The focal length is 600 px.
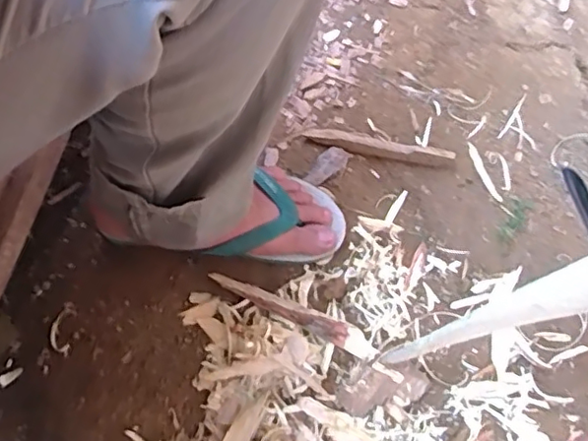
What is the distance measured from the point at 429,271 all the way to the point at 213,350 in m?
0.241

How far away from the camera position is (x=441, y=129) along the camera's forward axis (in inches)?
28.03

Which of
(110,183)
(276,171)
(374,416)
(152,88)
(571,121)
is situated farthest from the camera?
(571,121)

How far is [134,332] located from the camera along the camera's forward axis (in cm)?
60.5

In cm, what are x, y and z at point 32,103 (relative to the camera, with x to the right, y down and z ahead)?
(-13.9, -6.2, 32.1)

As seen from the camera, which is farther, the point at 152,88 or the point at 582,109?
the point at 582,109

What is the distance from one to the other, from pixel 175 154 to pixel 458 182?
0.375m

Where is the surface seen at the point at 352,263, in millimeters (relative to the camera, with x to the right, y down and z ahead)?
(61, 45, 639)

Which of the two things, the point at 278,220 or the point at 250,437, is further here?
the point at 278,220

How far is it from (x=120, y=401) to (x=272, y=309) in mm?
168

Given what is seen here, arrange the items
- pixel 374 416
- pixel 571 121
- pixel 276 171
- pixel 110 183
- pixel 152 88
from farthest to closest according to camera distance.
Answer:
pixel 571 121, pixel 276 171, pixel 374 416, pixel 110 183, pixel 152 88

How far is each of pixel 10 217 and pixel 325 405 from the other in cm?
35.8

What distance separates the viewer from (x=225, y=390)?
1.877 ft

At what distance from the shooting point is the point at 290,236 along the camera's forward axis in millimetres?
616

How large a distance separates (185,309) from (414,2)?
474mm

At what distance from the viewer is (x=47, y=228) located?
670mm

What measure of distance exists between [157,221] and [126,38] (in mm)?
275

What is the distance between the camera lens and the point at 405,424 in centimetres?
56.6

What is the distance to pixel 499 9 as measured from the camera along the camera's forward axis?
0.755 metres

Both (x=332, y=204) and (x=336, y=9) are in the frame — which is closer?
(x=332, y=204)

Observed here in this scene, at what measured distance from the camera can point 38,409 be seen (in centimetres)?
60.0

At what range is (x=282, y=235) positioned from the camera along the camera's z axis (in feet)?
2.016

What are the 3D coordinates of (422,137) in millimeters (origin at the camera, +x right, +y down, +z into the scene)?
(150, -97, 707)
